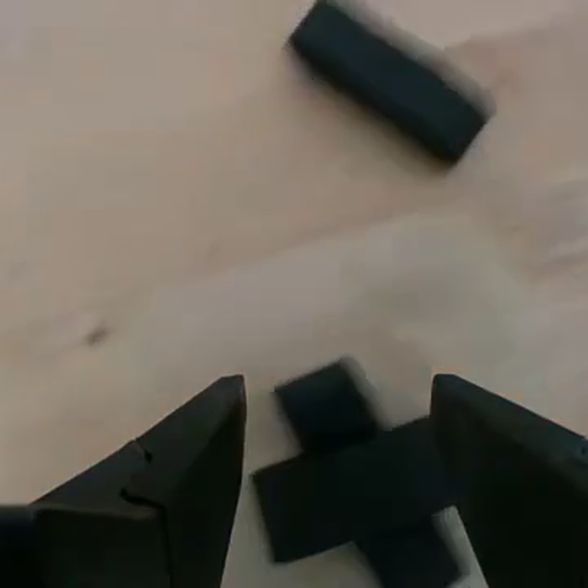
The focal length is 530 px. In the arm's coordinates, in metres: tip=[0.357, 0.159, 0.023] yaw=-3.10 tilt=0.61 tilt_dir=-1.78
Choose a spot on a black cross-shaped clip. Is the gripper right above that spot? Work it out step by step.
Black cross-shaped clip: at (351, 472)
Going straight down, the gripper lands at: (333, 393)
Offset right in the image ~ 0.003 m
Offset up in the image ~ -0.017 m
Image right, in the arm's axes = (cos(yaw), sin(yaw)) = (cos(-3.10), sin(-3.10)) = (-0.999, -0.042)
Image up, in the arm's axes = (-sin(yaw), cos(yaw)) = (0.042, -0.999)
Move = offset right * image right + offset up * image up = 0.003 * (-0.999, -0.042) + (-0.017) * (0.042, -0.999) = (-0.004, 0.017) m
New position = tip + move = (0.357, 0.159) + (-0.004, 0.017) = (0.353, 0.176) m
Distance to move = sqrt((-0.004)**2 + 0.017**2) = 0.017 m
Lined up (within 0.02 m)? 0.017 < 0.02, so yes
